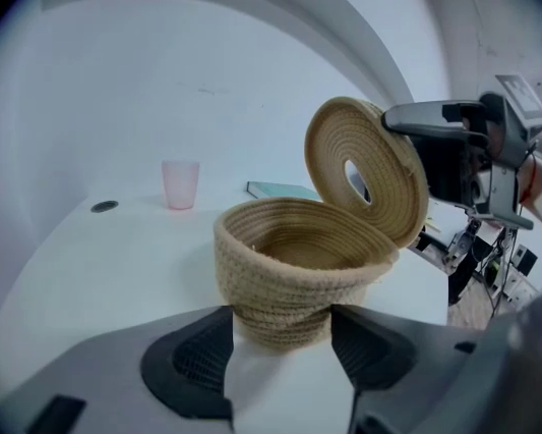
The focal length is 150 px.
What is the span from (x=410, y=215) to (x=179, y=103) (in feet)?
1.72

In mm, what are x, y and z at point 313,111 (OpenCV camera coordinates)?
(159, -413, 525)

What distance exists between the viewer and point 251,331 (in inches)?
3.97

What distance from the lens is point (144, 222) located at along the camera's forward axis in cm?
24.2

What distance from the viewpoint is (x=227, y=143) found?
43.5 centimetres

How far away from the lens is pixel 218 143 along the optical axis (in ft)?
1.38

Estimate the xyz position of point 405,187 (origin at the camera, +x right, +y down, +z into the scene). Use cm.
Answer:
(14.1, -3.3, 12.9)

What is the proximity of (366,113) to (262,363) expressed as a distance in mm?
257

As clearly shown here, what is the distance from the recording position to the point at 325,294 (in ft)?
0.27

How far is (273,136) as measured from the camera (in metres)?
0.49

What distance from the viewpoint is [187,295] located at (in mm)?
139

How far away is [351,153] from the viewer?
183 millimetres

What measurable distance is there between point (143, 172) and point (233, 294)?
441 mm

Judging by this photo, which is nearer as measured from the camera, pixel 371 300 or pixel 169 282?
pixel 169 282

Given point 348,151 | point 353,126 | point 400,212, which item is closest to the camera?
point 400,212

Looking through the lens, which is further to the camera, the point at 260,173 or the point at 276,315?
the point at 260,173

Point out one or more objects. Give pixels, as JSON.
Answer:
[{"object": "basket", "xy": [295, 262]}]

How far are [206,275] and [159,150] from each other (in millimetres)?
376
